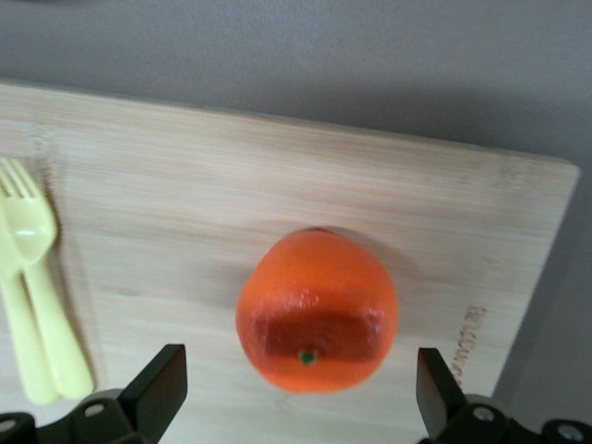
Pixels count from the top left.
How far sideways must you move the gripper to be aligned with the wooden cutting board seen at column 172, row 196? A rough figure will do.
About 7 cm left.
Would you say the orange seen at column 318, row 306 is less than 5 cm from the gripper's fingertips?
Yep.
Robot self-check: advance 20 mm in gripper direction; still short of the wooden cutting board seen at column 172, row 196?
Yep.
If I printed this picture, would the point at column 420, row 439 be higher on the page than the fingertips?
Nope.
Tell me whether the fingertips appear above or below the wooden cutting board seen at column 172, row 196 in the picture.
The fingertips appear below the wooden cutting board seen at column 172, row 196 in the picture.
